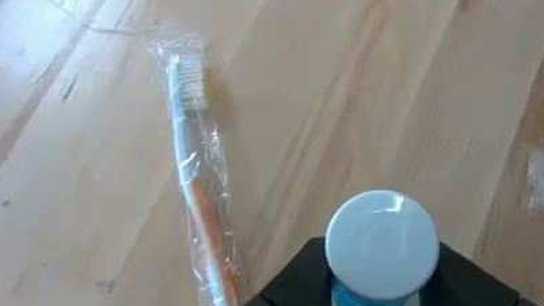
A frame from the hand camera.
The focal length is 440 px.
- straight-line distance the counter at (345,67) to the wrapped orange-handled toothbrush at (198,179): 85 mm
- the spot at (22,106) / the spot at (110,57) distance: 53 mm
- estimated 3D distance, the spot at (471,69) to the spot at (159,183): 149 mm
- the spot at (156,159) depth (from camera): 215 mm
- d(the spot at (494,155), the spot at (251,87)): 114 mm
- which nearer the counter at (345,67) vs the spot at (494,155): the spot at (494,155)
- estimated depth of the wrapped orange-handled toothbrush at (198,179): 203 mm
